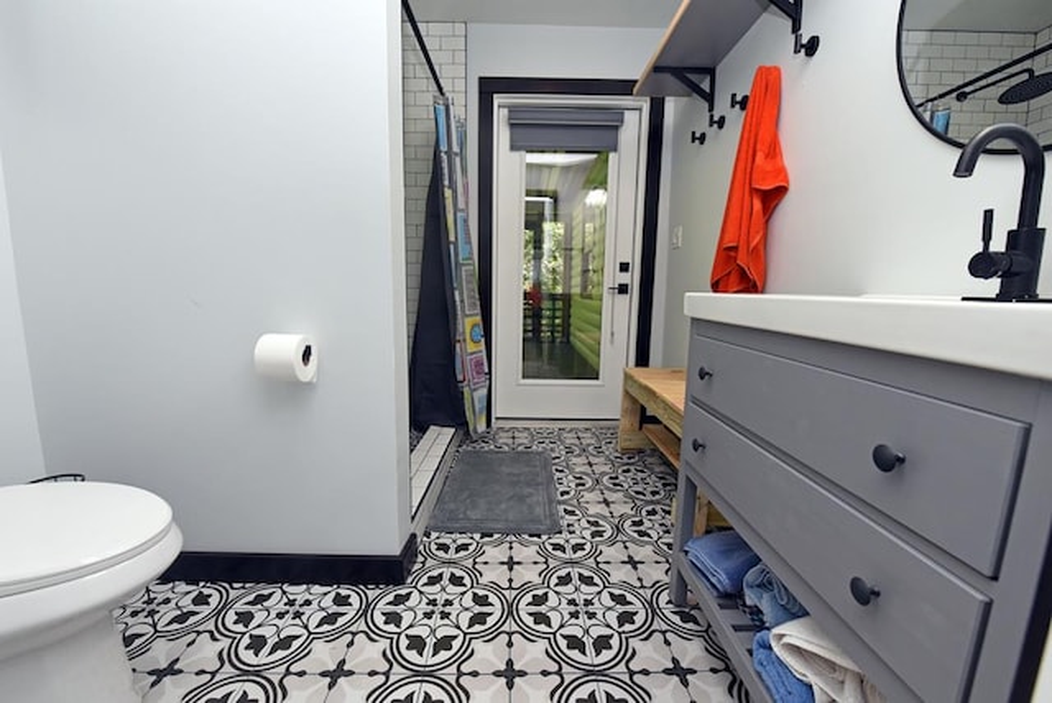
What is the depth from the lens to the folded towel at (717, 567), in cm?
104.5
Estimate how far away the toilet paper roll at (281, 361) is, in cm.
110.2
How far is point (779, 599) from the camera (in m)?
0.893
